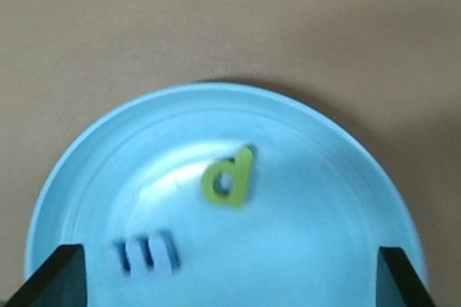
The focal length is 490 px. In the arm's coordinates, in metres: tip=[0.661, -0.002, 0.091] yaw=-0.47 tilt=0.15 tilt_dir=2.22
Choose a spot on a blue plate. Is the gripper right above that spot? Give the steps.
Blue plate: pixel (321, 208)
Where the gripper would land: (265, 202)
Offset right in the picture: about 0.028 m
Offset up in the picture: about -0.003 m
Picture right, in the arm's axes = (cos(yaw), sin(yaw)) = (cos(-0.47), sin(-0.47)) = (0.892, -0.453)
Picture up, in the arm's axes = (-sin(yaw), cos(yaw)) = (0.453, 0.892)
Move = offset right * picture right + offset up * picture up = 0.028 * (0.892, -0.453) + (-0.003) * (0.453, 0.892) = (0.024, -0.015) m
Goal = tip + move = (0.661, -0.002) + (0.024, -0.015) = (0.685, -0.017) m
Distance to move = sqrt(0.024^2 + (-0.015)^2) = 0.028 m
Lined up (within 0.02 m)? 0.028 >= 0.02, so no
